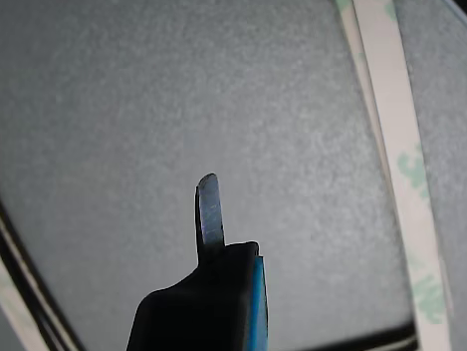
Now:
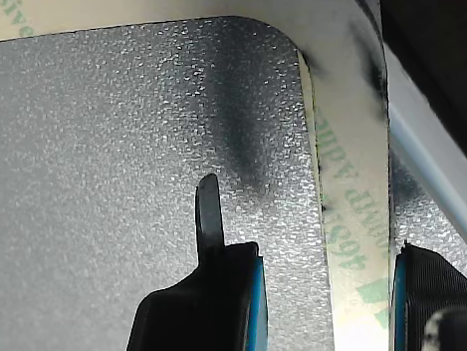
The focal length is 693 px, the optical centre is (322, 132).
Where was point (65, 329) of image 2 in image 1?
[144, 146]
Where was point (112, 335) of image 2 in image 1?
[184, 138]
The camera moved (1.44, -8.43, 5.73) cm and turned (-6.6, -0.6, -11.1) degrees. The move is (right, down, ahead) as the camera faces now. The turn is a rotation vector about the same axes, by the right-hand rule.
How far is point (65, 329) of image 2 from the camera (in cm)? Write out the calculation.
In image 1: (144, 146)
Lens distortion: too large to triangulate
Estimated depth ≈ 16.3 cm
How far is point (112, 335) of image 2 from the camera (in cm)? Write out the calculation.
In image 1: (184, 138)
Lens distortion: too large to triangulate
Estimated depth ≈ 16.3 cm
